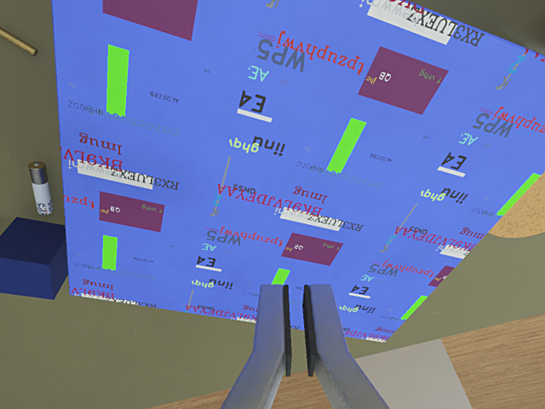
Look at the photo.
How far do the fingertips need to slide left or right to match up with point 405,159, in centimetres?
right 6.1 cm
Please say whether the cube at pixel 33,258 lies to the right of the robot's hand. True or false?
false
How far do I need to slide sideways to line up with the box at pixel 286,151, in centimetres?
left 0.2 cm
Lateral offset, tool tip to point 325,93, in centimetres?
right 1.5 cm
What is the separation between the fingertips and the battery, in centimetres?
22.2 cm
